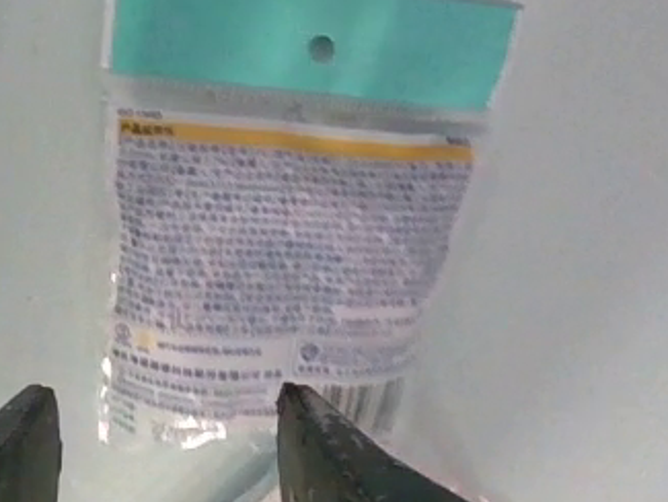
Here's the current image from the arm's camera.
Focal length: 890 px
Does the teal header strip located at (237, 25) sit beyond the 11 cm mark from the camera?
Yes.
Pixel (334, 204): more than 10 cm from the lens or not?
Yes.
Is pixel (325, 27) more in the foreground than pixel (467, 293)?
Yes.
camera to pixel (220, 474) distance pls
20.4 cm.
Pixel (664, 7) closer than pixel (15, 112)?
No.
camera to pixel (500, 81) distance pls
18.2 cm.
